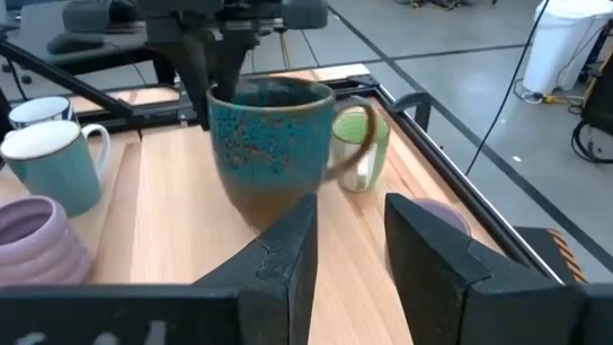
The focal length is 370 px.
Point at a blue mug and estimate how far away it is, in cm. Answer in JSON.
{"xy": [272, 123], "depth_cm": 25.6}
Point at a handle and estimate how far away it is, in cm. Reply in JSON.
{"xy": [101, 162], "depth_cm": 59.0}
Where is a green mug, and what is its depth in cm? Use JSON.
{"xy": [44, 149], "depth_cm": 48.0}
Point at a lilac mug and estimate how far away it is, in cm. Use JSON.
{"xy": [26, 247], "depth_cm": 37.5}
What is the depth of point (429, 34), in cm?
365.0
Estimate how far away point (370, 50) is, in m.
3.271
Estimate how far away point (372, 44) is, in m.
3.406
